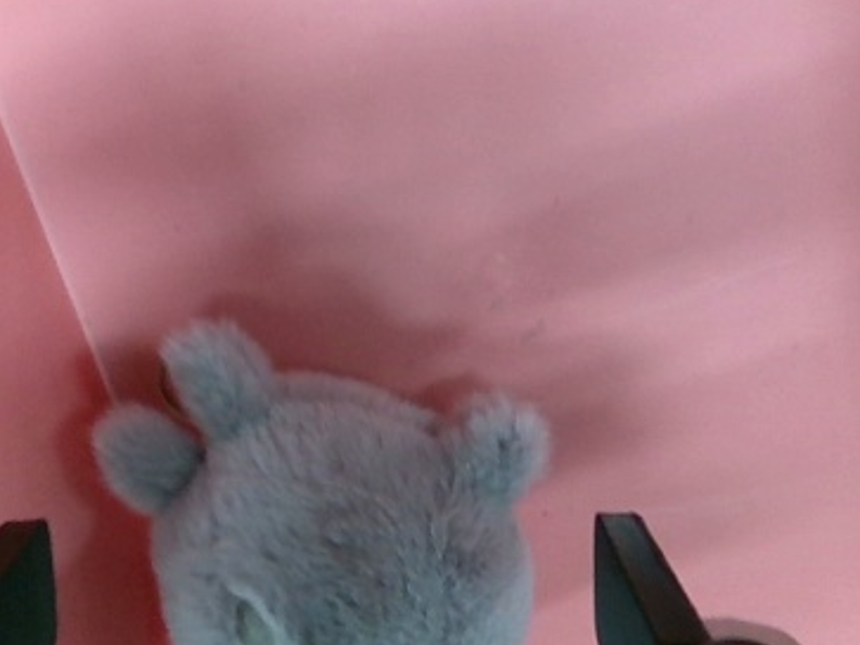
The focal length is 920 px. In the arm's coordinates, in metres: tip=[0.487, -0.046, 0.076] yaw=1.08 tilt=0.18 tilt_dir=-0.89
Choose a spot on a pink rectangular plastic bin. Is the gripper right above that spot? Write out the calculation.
Pink rectangular plastic bin: at (602, 22)
Where the gripper would land: (352, 391)
Gap right in the image ≈ 0.058 m
Gap up in the image ≈ 0.083 m
Image right, in the arm's axes = (cos(yaw), sin(yaw)) = (cos(1.08), sin(1.08)) = (0.471, 0.882)
Image up, in the arm's axes = (-sin(yaw), cos(yaw)) = (-0.882, 0.471)
Move = gap right × image right + gap up × image up = 0.058 × (0.471, 0.882) + 0.083 × (-0.882, 0.471) = (-0.046, 0.090) m
Goal = tip + move = (0.487, -0.046) + (-0.046, 0.090) = (0.441, 0.044) m
Length of the move = √((-0.046)² + 0.090²) = 0.101 m
Lined up (within 0.02 m)? 0.101 ≥ 0.02, so no
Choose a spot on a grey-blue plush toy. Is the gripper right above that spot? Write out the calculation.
Grey-blue plush toy: at (344, 567)
Where the gripper would land: (352, 391)
Gap right in the image ≈ 0.001 m
Gap up in the image ≈ -0.025 m
Image right, in the arm's axes = (cos(yaw), sin(yaw)) = (cos(1.08), sin(1.08)) = (0.471, 0.882)
Image up, in the arm's axes = (-sin(yaw), cos(yaw)) = (-0.882, 0.471)
Move = gap right × image right + gap up × image up = 0.001 × (0.471, 0.882) + (-0.025) × (-0.882, 0.471) = (0.023, -0.011) m
Goal = tip + move = (0.487, -0.046) + (0.023, -0.011) = (0.510, -0.057) m
Length of the move = √(0.023² + (-0.011)²) = 0.025 m
Lined up (within 0.02 m)? 0.025 ≥ 0.02, so no
